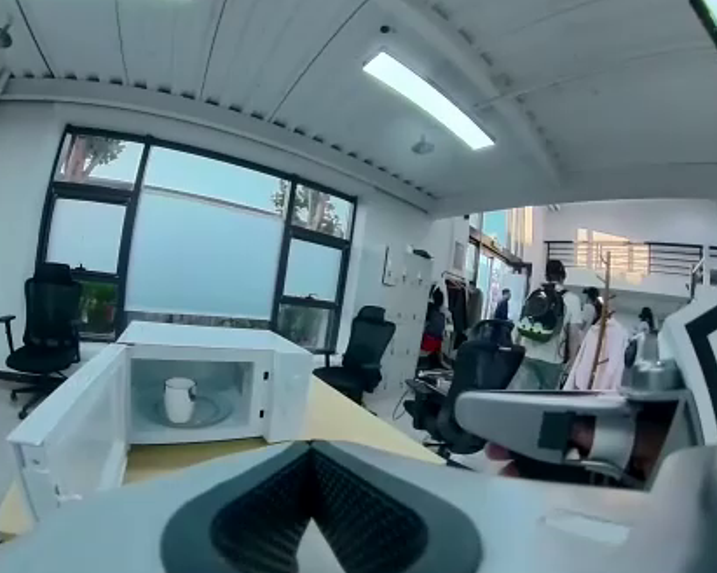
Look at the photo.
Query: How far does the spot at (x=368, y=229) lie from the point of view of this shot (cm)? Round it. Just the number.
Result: 349
